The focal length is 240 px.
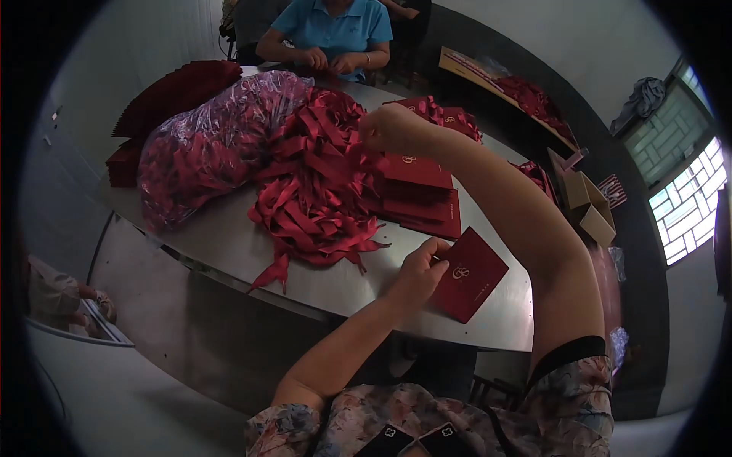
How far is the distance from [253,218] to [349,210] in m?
0.17

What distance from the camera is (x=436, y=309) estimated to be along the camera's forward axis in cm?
41.7

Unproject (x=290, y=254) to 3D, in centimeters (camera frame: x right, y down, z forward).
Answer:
(-14.5, 2.2, 38.5)

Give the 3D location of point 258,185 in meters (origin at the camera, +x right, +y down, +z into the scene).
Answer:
(-0.229, -0.113, 0.412)

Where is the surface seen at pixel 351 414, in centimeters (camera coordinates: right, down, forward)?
(-3.2, 23.5, 25.6)

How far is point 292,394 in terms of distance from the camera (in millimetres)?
289

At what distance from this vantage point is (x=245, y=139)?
366 millimetres

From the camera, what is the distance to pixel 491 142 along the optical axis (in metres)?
0.69

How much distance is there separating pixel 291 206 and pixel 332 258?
114 mm

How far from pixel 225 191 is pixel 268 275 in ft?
0.66

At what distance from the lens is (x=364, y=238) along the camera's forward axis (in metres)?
0.43

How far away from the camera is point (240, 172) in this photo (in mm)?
386

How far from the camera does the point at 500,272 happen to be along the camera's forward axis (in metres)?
0.40

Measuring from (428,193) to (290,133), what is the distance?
294 mm

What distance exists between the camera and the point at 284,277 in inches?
14.66

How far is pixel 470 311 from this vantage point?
0.41 m
